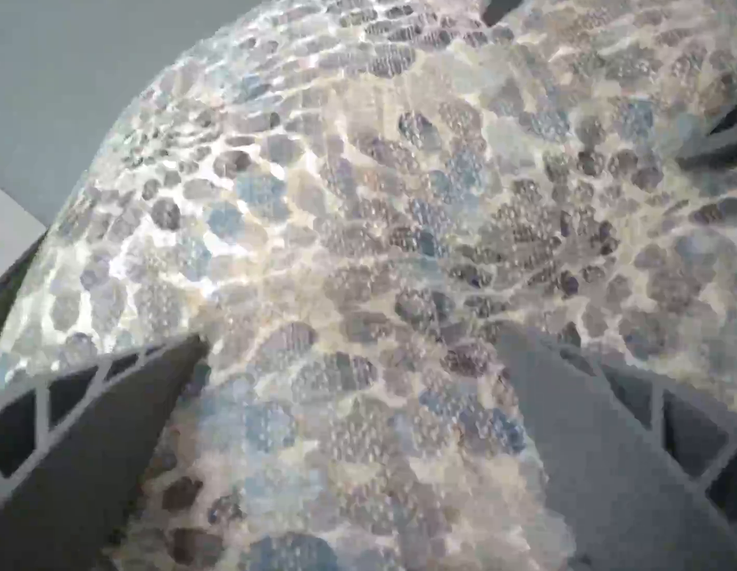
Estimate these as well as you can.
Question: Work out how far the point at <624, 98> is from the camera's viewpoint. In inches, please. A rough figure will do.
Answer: 5 inches.

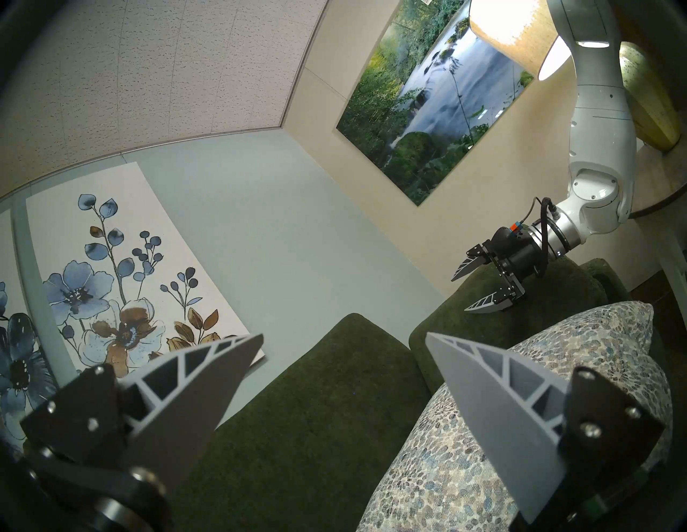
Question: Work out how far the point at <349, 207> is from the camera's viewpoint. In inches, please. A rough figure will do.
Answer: 74 inches.

